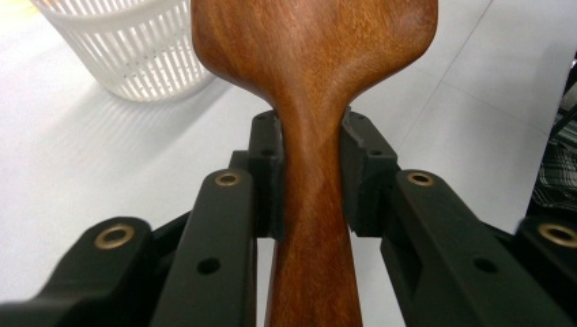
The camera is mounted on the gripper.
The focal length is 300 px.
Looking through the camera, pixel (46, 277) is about 19 centimetres away.
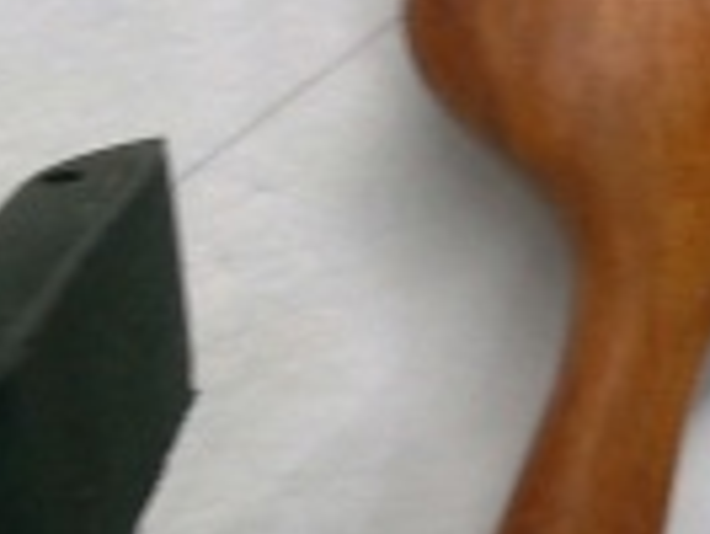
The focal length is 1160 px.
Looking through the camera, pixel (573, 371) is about 14 centimetres away.
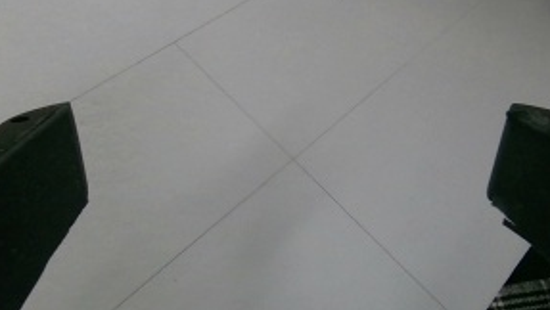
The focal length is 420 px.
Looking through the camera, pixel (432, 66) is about 25 centimetres away.
